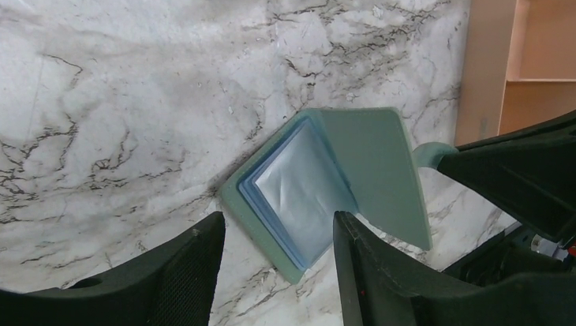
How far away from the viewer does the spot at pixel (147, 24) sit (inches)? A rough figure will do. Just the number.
7

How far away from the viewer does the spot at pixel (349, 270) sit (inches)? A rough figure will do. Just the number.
4

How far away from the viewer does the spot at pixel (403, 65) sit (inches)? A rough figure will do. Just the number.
11

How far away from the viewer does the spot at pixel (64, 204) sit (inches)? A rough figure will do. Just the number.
7

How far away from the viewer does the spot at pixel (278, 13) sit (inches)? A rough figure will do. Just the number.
9

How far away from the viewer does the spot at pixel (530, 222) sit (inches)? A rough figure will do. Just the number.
8

